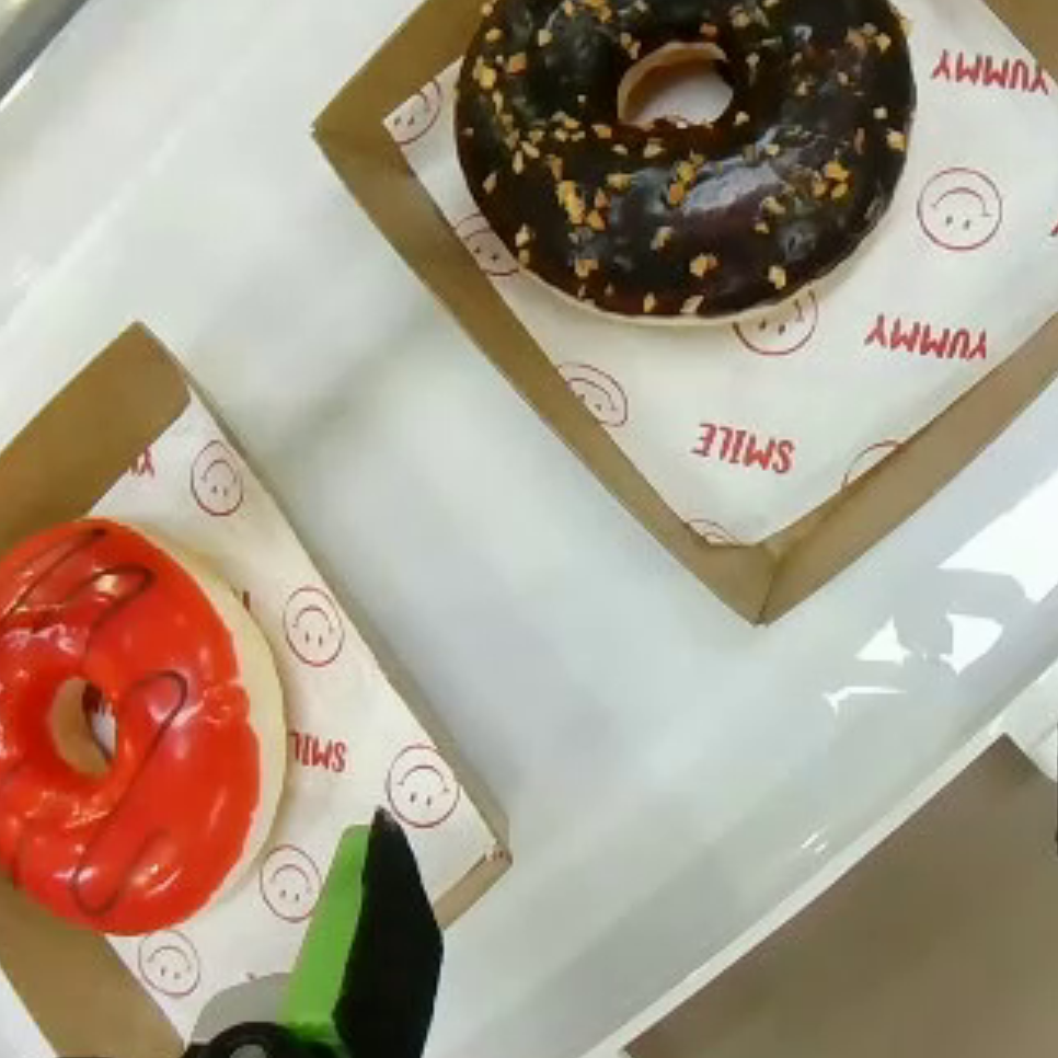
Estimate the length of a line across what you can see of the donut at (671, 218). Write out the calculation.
Real span ≈ 9.1 cm
Edge pixels: (455, 108), (911, 108)
Span in pixels = 911 − 455 = 456 px
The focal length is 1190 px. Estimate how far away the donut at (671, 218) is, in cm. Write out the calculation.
Distance = focal length × real span / span in pixels = 1190 × 9.1 / 456 = 23.7 cm
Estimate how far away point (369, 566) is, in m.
0.259
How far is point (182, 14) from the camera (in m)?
0.293
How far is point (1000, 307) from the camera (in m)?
0.235
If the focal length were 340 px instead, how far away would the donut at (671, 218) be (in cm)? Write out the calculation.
Distance = focal length × real span / span in pixels = 340 × 9.1 / 456 = 6.8 cm
